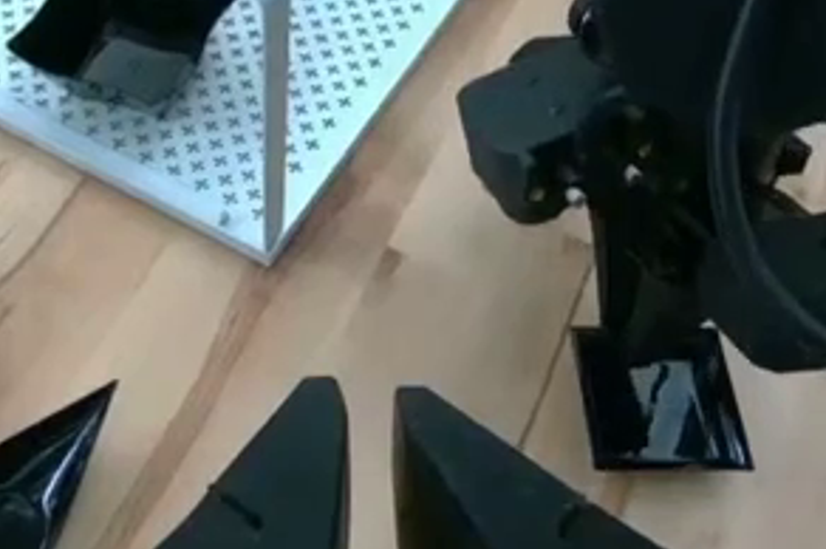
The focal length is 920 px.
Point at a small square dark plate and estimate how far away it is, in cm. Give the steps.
Pixel: (663, 414)
Endpoints: (585, 400), (735, 397)
Apparent span = √((735 - 585)² + (400 - 397)²) = 150 px
True span ≈ 6.1 cm
Distance from the camera = focal length × true span / apparent span = 920 × 6.1 / 150 = 37.4 cm
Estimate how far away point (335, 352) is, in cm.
38.8
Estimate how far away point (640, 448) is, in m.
0.36
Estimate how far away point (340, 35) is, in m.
0.48
